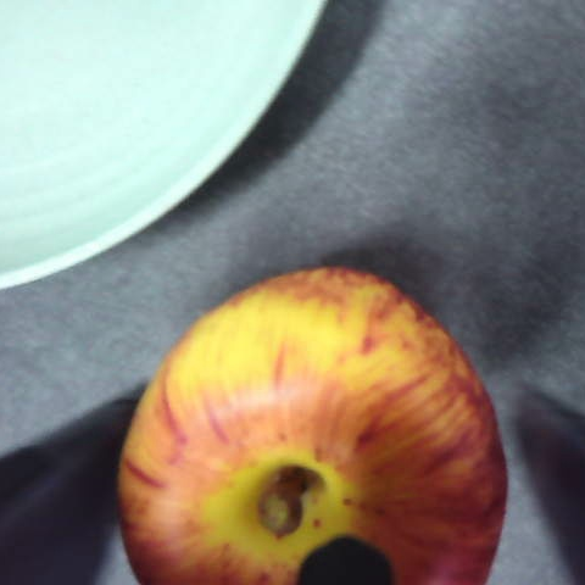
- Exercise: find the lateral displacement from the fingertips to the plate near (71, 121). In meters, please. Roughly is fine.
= 0.07 left
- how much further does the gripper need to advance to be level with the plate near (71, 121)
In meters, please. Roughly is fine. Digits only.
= 0.03
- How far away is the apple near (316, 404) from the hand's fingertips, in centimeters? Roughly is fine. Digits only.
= 5
